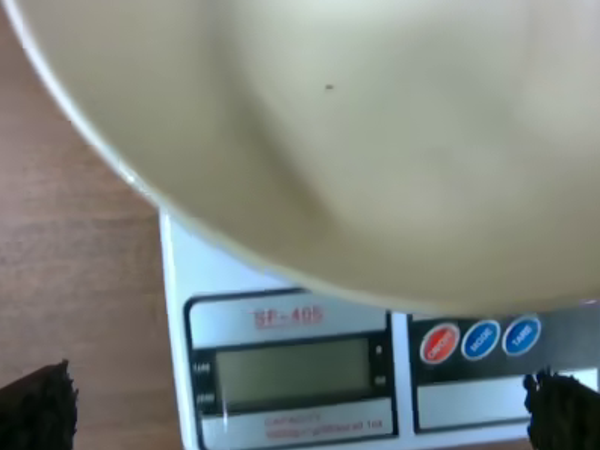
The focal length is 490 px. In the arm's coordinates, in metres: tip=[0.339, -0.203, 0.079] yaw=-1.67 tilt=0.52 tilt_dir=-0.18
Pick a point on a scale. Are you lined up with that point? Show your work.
Scale: pixel (324, 379)
Where the gripper would land: (302, 339)
Offset right in the picture ≈ 0.007 m
Offset up in the picture ≈ -0.013 m
Picture right, in the arm's axes = (cos(yaw), sin(yaw)) = (cos(-1.67), sin(-1.67)) = (-0.099, -0.995)
Picture up, in the arm's axes = (-sin(yaw), cos(yaw)) = (0.995, -0.099)
Move = offset right × picture right + offset up × picture up = 0.007 × (-0.099, -0.995) + (-0.013) × (0.995, -0.099) = (-0.014, -0.006) m
Target = tip + move = (0.339, -0.203) + (-0.014, -0.006) = (0.325, -0.209) m
Length of the move = √((-0.014)² + (-0.006)²) = 0.015 m
Lined up (within 0.02 m)? 0.015 < 0.02, so yes
